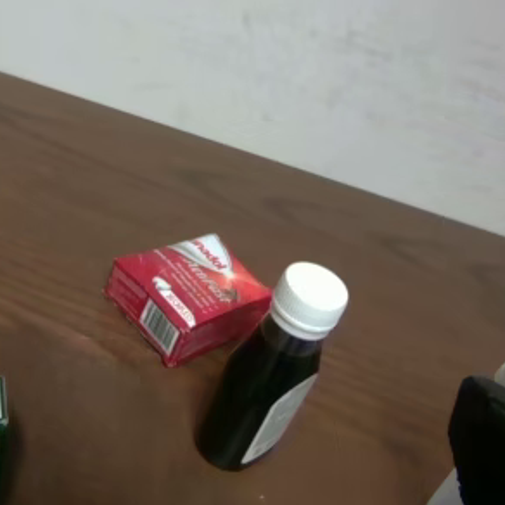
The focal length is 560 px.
Rotate this image 180 degrees: would the bottle at (268,374) then appear higher than the white cap at (312,294)?
1. no
2. yes
Answer: 2
Compared with the white cap at (312,294), does the bottle at (268,374) have more room between it and the photo's bottom edge?
1. yes
2. no
Answer: 2
